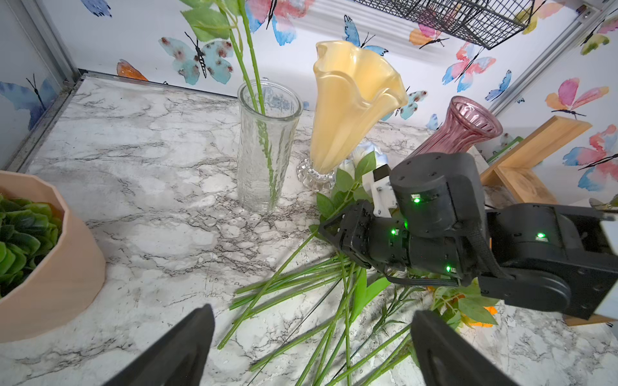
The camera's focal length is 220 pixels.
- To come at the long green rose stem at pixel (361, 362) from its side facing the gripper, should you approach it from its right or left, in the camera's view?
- Left.
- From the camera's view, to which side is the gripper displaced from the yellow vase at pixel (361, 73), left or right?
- Left.
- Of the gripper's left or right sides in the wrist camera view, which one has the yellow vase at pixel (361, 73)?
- Right.
